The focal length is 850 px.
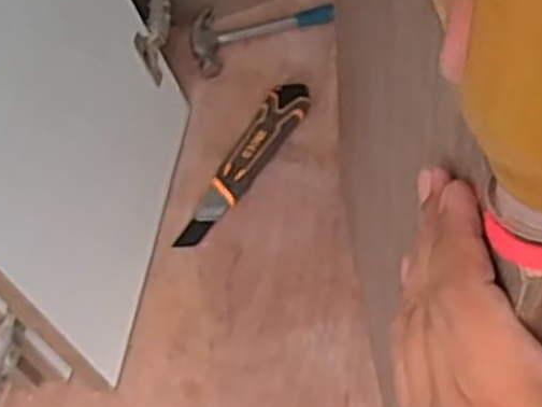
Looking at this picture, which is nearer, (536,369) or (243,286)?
(536,369)

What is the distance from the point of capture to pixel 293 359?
28.99 inches

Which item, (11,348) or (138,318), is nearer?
(11,348)

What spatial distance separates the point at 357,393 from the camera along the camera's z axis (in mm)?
722

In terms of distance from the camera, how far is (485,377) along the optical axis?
24.7cm

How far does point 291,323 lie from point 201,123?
0.27 metres

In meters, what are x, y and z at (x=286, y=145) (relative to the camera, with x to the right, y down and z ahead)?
(0.016, -0.061, 0.894)

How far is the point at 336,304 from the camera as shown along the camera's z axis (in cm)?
76.6

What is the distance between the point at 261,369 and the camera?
28.83 inches

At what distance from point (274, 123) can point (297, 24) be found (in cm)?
18.6

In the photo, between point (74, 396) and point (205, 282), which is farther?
point (205, 282)

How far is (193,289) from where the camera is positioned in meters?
0.79

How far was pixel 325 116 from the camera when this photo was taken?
91.9 centimetres

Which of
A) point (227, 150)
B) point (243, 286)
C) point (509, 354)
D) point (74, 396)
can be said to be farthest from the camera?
point (227, 150)

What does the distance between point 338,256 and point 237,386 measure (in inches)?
6.76

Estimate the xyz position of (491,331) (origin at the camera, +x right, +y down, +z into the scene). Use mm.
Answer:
(64, 37, 247)

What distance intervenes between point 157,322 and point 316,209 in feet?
0.65

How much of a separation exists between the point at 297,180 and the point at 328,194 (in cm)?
3.5

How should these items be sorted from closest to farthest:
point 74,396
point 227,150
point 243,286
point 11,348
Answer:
point 11,348, point 74,396, point 243,286, point 227,150

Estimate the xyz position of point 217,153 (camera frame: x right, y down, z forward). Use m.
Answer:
(-0.056, -0.052, 0.883)

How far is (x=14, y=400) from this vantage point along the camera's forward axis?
732mm

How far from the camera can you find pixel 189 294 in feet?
2.59

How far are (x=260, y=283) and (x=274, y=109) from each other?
7.85 inches
